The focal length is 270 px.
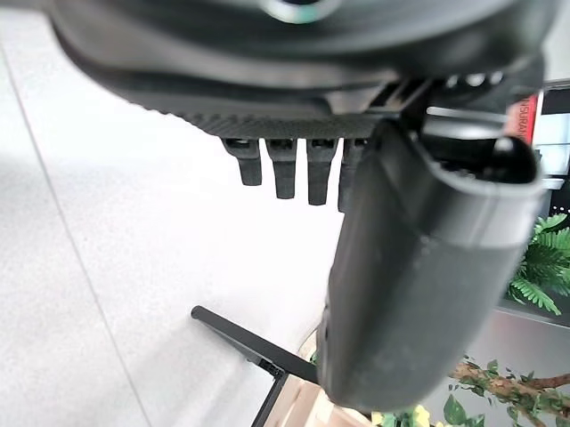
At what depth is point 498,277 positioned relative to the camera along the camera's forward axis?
0.06 metres

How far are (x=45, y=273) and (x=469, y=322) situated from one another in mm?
591

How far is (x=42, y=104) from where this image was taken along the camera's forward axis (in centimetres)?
41.9

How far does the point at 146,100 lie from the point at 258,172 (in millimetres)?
91

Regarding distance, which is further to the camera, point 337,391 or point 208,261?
point 208,261

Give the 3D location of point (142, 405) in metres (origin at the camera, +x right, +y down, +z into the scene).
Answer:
(-0.340, 0.403, 0.586)

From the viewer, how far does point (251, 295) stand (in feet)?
2.78

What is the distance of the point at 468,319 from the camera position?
65 millimetres

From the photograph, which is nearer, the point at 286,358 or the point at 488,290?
the point at 488,290

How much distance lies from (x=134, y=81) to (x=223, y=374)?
874mm

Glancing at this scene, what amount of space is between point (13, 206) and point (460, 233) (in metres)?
0.58

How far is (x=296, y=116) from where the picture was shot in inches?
2.63

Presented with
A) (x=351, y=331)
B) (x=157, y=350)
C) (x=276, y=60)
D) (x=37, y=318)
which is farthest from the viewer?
(x=157, y=350)

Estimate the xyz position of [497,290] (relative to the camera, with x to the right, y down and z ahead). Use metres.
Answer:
(0.046, 0.016, 0.063)

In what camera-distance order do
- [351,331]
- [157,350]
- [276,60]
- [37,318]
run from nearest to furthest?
[276,60], [351,331], [37,318], [157,350]

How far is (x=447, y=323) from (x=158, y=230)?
24.54 inches

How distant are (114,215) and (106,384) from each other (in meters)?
0.33

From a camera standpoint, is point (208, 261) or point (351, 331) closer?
point (351, 331)

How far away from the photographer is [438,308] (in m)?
0.06

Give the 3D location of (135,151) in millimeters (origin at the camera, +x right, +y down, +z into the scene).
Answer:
(-322, -138, 539)

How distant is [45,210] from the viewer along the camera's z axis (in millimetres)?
434

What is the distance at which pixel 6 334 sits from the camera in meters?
0.41

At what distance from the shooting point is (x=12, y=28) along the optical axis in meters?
0.38
